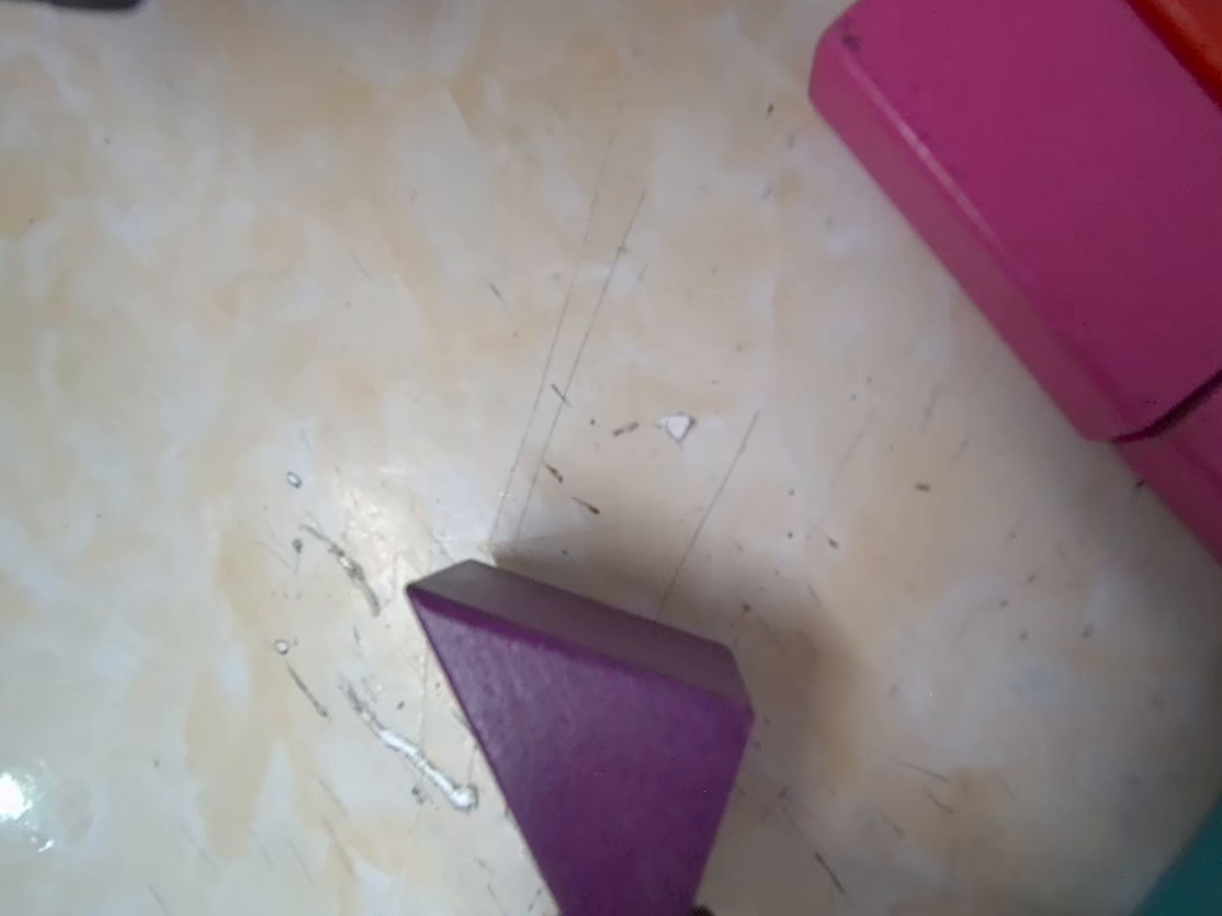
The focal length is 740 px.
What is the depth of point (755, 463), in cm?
11.0
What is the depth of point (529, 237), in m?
0.115
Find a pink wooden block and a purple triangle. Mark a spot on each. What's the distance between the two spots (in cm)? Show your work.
Pink wooden block: pixel (1051, 149), depth ≈ 9.0 cm
Purple triangle: pixel (604, 702), depth ≈ 8.4 cm
Gap across the image ≈ 8.2 cm
Depth gap = 9.0 - 8.4 = 0.6 cm
Distance = √(gap across the image² + depth gap²) = √(8.2² + 0.6²) = 8.2 cm
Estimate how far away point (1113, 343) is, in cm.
8.9
